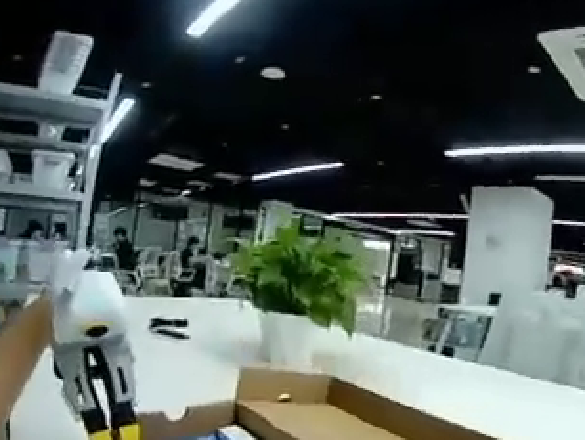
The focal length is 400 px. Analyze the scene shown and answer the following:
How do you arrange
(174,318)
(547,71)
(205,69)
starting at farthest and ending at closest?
(205,69)
(547,71)
(174,318)

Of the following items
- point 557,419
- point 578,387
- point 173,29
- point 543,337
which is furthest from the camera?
point 173,29

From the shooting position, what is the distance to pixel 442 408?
0.677 meters

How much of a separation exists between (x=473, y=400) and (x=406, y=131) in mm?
3861

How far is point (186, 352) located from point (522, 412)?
79.8cm

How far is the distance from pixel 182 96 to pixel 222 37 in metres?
1.271

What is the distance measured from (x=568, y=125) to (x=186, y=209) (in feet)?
16.328

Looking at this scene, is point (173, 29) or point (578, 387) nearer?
point (578, 387)

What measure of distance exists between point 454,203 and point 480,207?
14.86 inches

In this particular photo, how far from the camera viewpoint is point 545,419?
59.7cm

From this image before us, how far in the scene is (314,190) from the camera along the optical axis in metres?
5.714

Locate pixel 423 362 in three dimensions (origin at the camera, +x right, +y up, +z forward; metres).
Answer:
(0.380, -0.418, 1.085)

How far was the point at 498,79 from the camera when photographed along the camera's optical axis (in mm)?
2800

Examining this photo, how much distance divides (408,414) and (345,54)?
3.125m

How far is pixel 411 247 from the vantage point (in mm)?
5101

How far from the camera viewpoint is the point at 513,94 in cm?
292.1

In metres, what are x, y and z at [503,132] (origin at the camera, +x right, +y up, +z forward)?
(2.070, 0.966, 3.635)

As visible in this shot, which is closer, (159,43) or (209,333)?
(209,333)

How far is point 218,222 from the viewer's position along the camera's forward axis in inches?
228.99

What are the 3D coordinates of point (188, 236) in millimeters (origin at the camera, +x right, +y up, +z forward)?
(-1530, -189, 5761)

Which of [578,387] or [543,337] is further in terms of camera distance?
[543,337]

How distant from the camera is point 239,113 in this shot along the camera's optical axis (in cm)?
456.5

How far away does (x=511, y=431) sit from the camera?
55.1cm
